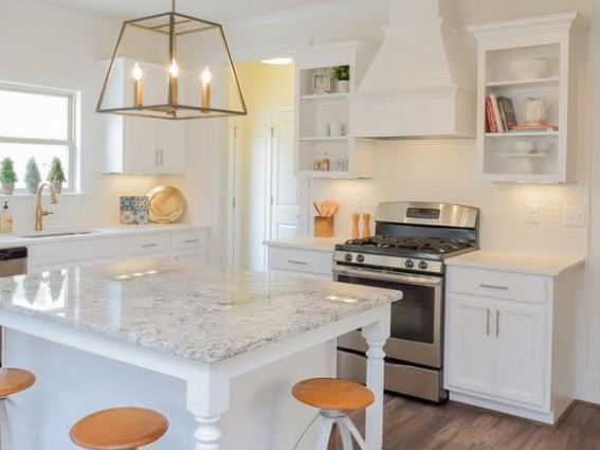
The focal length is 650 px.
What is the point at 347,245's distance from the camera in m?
4.45

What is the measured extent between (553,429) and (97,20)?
4610 mm

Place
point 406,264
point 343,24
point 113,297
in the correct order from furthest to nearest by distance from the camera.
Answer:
point 343,24, point 406,264, point 113,297

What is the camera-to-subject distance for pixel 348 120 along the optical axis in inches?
193

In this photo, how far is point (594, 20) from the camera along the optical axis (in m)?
4.05

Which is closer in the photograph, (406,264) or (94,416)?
(94,416)

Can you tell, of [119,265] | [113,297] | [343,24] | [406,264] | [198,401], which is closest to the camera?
[198,401]

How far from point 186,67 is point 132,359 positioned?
4.35 meters

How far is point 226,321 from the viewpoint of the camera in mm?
2189

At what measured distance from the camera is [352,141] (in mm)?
4755

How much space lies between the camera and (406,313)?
4228 mm

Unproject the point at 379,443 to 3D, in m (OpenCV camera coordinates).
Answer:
(0.33, 0.91, 2.82)

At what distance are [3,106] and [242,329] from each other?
3804 millimetres

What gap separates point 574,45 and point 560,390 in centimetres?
207

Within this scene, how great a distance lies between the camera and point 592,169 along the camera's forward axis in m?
4.12

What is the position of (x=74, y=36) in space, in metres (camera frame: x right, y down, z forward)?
(-1.90, -1.58, 5.30)

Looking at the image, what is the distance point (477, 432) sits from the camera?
147 inches

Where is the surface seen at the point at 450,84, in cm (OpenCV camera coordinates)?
(96, -91, 418)

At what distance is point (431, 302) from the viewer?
161 inches

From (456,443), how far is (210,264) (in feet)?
10.3

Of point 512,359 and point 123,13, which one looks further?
point 123,13

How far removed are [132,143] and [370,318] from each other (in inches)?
140

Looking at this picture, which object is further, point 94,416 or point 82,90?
point 82,90
